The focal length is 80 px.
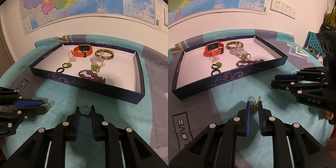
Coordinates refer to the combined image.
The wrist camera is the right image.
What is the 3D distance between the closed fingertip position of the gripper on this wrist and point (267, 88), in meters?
0.05

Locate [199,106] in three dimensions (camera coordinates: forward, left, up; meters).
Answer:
(0.116, 0.093, -0.040)

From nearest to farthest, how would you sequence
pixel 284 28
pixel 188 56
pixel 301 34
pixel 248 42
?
1. pixel 188 56
2. pixel 248 42
3. pixel 284 28
4. pixel 301 34

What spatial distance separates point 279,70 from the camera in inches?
8.27

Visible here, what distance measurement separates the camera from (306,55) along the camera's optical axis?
34.3 centimetres

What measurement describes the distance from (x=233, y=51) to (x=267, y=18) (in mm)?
327

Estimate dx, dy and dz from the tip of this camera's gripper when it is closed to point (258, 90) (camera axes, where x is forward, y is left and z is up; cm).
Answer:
(2.6, -1.1, 2.1)

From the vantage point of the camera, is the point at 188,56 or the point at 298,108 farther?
the point at 188,56

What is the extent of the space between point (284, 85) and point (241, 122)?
0.10 metres

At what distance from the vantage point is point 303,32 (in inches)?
20.72

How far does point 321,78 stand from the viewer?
0.359ft

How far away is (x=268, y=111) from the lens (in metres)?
0.09

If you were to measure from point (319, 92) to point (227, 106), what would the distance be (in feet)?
0.48

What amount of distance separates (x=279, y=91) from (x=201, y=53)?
10.44 inches

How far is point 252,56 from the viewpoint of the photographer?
0.23m

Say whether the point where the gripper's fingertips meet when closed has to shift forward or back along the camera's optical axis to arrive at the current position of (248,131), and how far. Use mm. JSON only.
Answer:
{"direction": "back", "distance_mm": 61}

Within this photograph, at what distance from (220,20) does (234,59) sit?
0.23 m

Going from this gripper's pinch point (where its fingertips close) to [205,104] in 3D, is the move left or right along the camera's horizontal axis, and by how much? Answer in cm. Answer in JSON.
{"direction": "left", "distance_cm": 8.4}

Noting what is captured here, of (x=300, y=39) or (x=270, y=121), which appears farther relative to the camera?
(x=300, y=39)

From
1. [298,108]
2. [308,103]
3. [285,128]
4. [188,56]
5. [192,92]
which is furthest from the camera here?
[188,56]

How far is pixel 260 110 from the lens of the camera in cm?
9.7

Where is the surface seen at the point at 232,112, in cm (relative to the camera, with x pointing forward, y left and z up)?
(12.1, 3.2, -4.7)

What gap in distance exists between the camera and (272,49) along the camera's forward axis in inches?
9.94

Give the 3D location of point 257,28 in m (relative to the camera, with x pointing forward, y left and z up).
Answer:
(0.355, -0.030, 0.304)

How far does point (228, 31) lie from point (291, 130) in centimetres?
39.1

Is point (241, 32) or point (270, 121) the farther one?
point (241, 32)

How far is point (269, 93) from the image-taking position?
156 millimetres
